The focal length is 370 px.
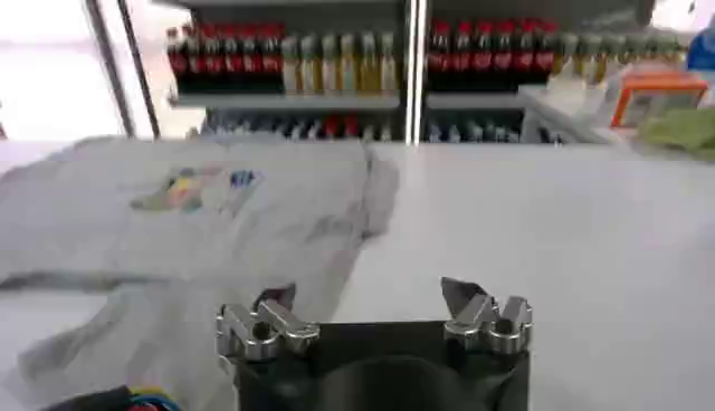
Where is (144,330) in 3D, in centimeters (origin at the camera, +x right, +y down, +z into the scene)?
(-14.1, 7.6, 23.9)

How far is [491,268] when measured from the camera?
0.300 metres

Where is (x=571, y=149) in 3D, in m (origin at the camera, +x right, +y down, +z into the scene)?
(0.285, -0.087, 0.500)

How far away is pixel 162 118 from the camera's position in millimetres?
2133

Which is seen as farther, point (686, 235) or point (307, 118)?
point (307, 118)

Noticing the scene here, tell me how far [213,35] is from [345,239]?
4.186 feet

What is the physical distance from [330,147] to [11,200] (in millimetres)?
362

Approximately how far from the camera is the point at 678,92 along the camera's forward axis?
25.15 inches

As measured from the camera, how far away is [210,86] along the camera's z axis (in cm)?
138.6

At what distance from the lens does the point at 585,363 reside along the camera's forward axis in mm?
225

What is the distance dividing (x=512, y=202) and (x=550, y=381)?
206mm

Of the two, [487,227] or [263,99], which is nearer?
[487,227]

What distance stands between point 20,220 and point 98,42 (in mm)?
2101

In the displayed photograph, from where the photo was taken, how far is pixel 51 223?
0.358m

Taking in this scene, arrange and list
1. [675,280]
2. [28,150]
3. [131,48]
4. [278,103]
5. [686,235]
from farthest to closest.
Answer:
[131,48], [278,103], [28,150], [686,235], [675,280]

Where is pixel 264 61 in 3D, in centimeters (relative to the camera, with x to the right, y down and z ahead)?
(-34.7, -53.5, 130.8)

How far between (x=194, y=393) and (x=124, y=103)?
2.402 meters

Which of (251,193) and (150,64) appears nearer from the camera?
(251,193)

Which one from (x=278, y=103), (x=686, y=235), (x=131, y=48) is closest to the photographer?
(x=686, y=235)

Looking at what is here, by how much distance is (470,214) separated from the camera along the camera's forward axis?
1.202 feet

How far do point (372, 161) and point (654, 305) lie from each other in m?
0.318

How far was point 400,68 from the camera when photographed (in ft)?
4.312

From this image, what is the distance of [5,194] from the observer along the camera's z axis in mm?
407
